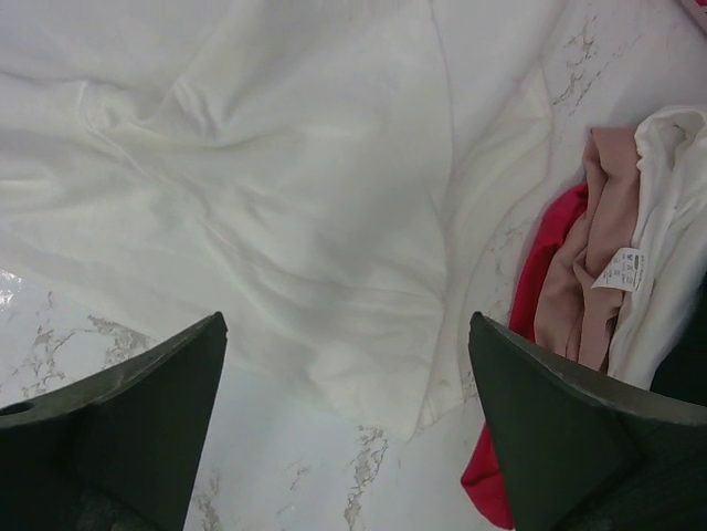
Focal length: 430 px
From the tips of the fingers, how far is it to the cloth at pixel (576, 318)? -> 16.4 centimeters
